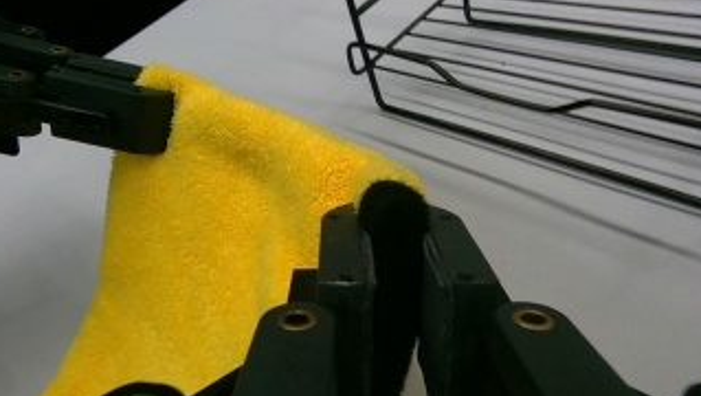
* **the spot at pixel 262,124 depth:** 0.157 m
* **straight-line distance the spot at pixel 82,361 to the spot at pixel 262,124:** 0.156 m
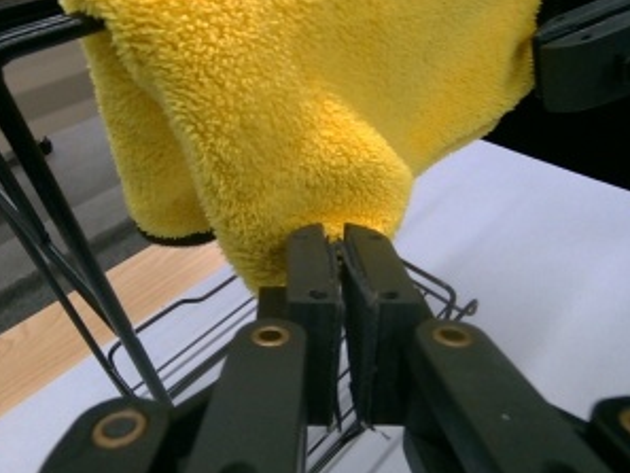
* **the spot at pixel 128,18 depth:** 0.092 m
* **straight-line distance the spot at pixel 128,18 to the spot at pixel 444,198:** 0.414 m
